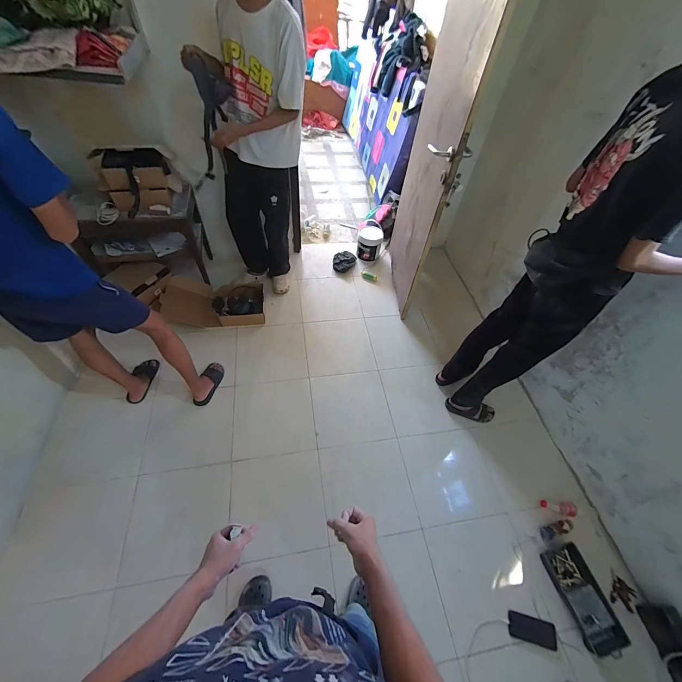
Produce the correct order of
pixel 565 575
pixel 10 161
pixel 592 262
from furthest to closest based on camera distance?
pixel 565 575, pixel 592 262, pixel 10 161

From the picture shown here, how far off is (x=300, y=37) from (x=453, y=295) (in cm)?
141.3

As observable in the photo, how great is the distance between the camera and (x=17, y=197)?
700 mm

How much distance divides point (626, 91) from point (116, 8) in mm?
1820

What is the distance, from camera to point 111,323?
1.15 metres

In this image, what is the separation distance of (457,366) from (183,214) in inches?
62.16

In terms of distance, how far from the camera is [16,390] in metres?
1.23

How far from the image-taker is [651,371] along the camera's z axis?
1.11 m

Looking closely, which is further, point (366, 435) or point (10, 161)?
point (366, 435)

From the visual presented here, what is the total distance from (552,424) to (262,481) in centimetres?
137.9

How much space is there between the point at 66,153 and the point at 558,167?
209.7 centimetres

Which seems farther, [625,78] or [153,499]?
[153,499]

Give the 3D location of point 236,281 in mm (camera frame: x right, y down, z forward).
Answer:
(-678, -386, 2035)

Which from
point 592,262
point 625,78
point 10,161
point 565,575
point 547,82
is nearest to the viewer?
point 10,161

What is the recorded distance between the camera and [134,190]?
1438 millimetres

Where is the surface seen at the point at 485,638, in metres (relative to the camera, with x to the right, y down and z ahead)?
(0.504, 1.039, 1.097)

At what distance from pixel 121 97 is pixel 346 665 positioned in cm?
194.6

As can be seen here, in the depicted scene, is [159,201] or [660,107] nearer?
[660,107]

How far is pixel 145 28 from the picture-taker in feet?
4.03

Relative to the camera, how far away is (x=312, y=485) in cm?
136.8

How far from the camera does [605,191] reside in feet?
2.68

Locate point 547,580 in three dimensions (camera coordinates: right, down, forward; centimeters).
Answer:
(76.5, 88.6, 116.2)

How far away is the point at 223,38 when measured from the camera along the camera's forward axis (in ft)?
3.84
